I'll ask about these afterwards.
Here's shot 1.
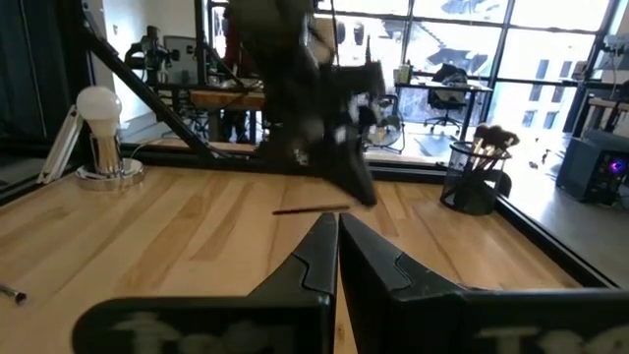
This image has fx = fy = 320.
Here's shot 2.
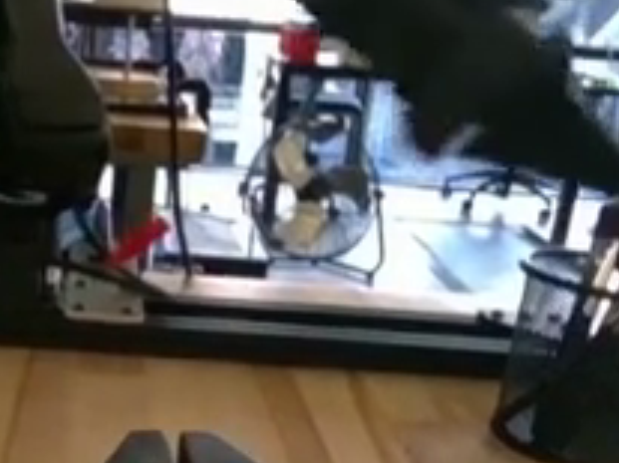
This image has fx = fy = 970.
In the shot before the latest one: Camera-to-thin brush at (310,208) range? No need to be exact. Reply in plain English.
Looks like 484 millimetres.
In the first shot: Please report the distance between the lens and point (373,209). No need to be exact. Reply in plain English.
Estimated at 495 millimetres.
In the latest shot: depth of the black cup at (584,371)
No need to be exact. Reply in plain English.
Maybe 539 millimetres.
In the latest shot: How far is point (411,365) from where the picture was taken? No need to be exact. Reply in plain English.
Looks like 642 millimetres.
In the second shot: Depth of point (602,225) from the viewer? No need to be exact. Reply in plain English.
Around 562 millimetres.
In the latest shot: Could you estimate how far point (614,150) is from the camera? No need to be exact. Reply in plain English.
It's about 417 millimetres away.
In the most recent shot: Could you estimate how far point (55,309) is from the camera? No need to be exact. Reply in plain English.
About 597 millimetres.
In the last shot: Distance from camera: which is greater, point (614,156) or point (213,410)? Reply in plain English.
Looks like point (213,410).
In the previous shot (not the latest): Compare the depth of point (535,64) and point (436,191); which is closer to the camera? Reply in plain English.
Point (436,191) is nearer the lens.
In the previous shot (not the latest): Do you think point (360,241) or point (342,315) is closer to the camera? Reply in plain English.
point (360,241)
